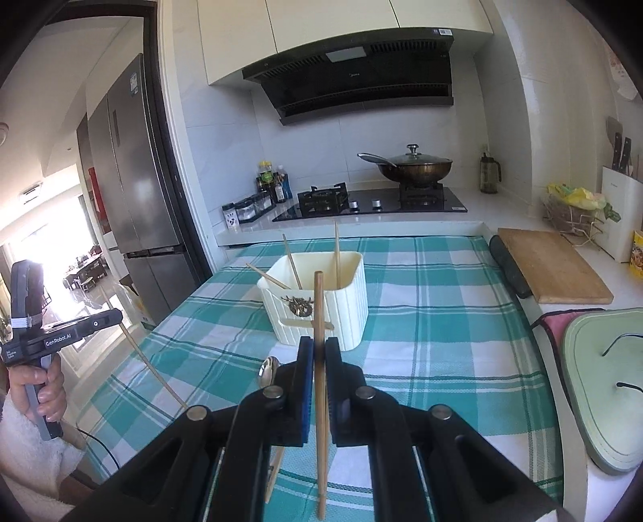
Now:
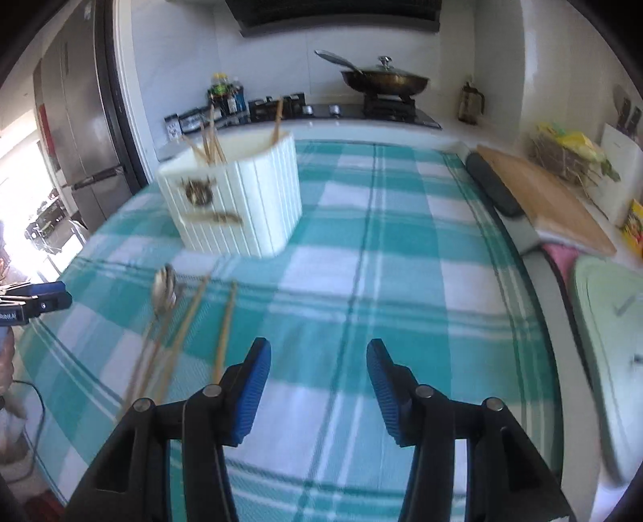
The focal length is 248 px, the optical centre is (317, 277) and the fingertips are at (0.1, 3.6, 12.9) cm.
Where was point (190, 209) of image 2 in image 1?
[290, 316]
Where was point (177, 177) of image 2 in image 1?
[282, 294]
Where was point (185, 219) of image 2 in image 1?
[284, 322]
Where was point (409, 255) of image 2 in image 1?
[449, 341]
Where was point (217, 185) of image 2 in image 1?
[317, 304]
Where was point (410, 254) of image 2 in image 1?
[449, 340]
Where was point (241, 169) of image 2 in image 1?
[336, 295]
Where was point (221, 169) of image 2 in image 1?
[320, 293]
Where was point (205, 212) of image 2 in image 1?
[304, 320]
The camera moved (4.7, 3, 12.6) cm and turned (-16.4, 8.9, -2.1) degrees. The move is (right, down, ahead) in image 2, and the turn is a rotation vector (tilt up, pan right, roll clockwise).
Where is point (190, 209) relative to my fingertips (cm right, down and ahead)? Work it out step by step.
Same point in image 1: (290, 316)
Lens distortion: too large to triangulate
Depth: about 26.1 cm
Right of the camera: about -15.3 cm
Down from the camera: about -8.3 cm
From the fingertips = (right, down, depth) - fingertips = (-15.3, -8.3, 26.1) - (0.1, 3.6, 12.9) = (-15.4, -11.9, 13.2) cm
Would the fingertips close on that exact spot? no
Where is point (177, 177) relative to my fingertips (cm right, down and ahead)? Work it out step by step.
Same point in image 1: (282, 294)
Lens distortion: too large to triangulate
Depth: about 22.9 cm
Right of the camera: about -15.7 cm
Down from the camera: about -11.3 cm
From the fingertips = (right, down, depth) - fingertips = (-15.7, -11.3, 22.9) - (0.1, 3.6, 12.9) = (-15.8, -14.9, 10.0) cm
Would the fingertips close on that exact spot? no
